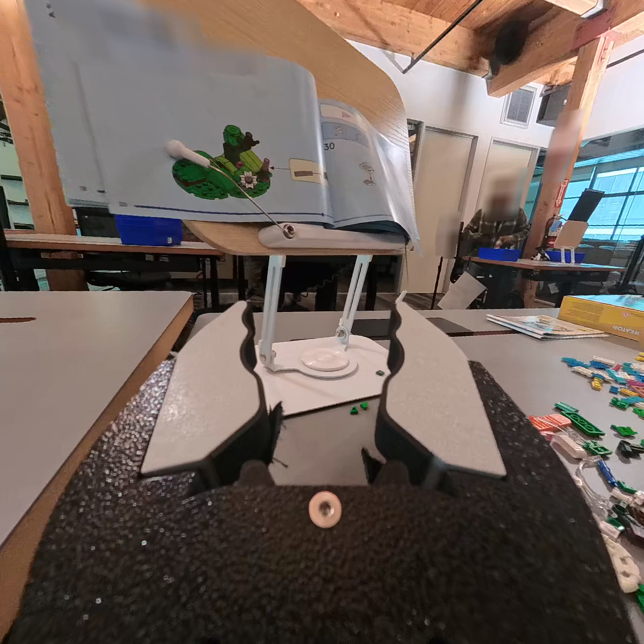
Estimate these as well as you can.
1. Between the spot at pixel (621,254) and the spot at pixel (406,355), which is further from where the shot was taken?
The spot at pixel (621,254)
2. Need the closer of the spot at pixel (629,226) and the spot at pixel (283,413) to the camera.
The spot at pixel (283,413)
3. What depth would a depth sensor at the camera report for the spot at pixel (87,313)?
35.8 cm
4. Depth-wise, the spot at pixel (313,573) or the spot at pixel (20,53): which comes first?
The spot at pixel (313,573)
